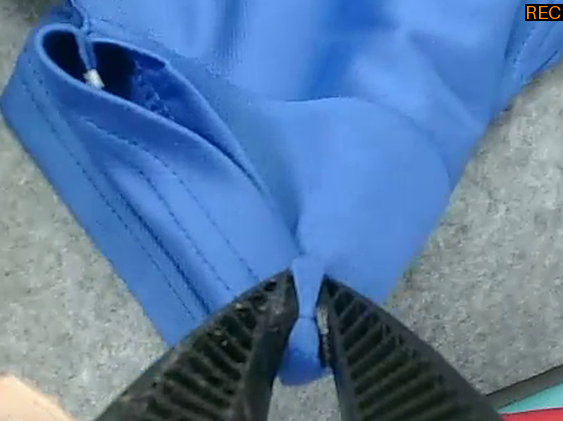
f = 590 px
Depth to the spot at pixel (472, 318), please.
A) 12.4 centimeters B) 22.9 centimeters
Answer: B
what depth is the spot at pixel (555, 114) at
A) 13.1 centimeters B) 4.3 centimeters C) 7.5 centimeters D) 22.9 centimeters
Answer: D
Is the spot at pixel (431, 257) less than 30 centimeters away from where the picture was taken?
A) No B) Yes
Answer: B
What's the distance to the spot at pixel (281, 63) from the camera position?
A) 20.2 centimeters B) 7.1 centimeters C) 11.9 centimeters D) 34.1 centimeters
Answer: A
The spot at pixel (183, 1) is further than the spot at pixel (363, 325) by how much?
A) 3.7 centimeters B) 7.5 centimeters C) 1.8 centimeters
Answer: B
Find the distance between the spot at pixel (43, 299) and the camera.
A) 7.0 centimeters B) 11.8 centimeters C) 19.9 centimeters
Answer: C
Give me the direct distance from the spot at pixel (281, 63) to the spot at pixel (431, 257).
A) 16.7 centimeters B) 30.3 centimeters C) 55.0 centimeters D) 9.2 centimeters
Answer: D
